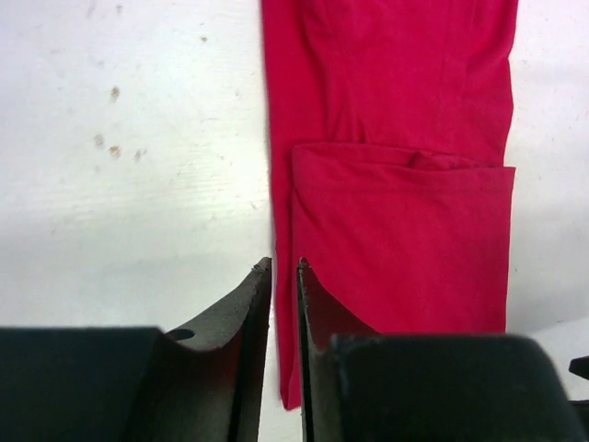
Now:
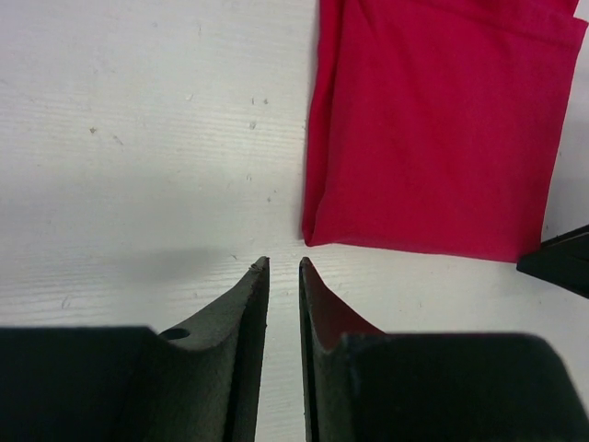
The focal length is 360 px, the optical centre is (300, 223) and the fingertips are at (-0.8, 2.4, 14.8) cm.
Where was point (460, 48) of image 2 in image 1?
[399, 217]
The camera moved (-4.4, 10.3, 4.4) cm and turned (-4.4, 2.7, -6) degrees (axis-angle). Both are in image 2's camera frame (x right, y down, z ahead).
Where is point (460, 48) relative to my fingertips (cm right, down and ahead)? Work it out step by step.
Same point in image 1: (399, 217)
Lens distortion: small
With the camera's turn undone = (399, 217) rotated by (4.4, -2.7, 6) degrees = (383, 199)
Parallax in y = 199 - 48 = 151 px
Pixels from centre = 199 - 223 = -24 px
Depth = (focal length · move down - pixels from centre · move ahead) / parallax = (360 · 10.3 - (-24) · 4.4) / 151 = (3708 - (-105.6)) / 151 = 3813.6 / 151 = 25.3 cm
Right of the camera ≈ 11.4 cm
Down from the camera ≈ -12.5 cm
Offset = (right, down, depth) - fingertips = (11.4, -12.5, 25.3) - (-0.8, 2.4, 14.8) = (12.2, -14.9, 10.5) cm
Between the fingers? no
